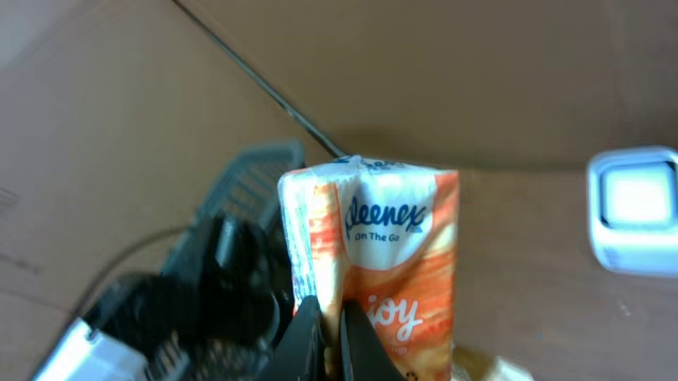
Q: how far is it the Go tissue pack seen at (x=387, y=254) to the point at (x=541, y=73)
a: 71.9 cm
b: 45.4 cm
A: b: 45.4 cm
Q: Depth of the Go tissue pack seen at (x=387, y=254) from the viewer?
a: 1.4 cm
b: 9.4 cm
c: 2.6 cm
d: 4.9 cm
A: b: 9.4 cm
Q: what is distance of the point at (x=650, y=52) to the camera
a: 22.1 cm
b: 34.9 cm
c: 14.0 cm
A: b: 34.9 cm
Q: How much more distant from the viewpoint is the point at (x=20, y=279) than the point at (x=323, y=255)?
a: 230.3 cm
b: 57.3 cm
c: 144.9 cm
d: 91.1 cm
A: b: 57.3 cm
Q: Order the point at (x=489, y=252) and the point at (x=83, y=196) by distance to the camera: which is closest?
a: the point at (x=83, y=196)
b: the point at (x=489, y=252)
A: b: the point at (x=489, y=252)
Q: What's the range from the camera to the point at (x=541, y=73)?
a: 95.1 cm
b: 43.5 cm
A: b: 43.5 cm
Q: distance from camera to the point at (x=105, y=25)?
a: 353.5 cm
b: 124.5 cm
c: 73.9 cm
d: 209.8 cm
A: c: 73.9 cm
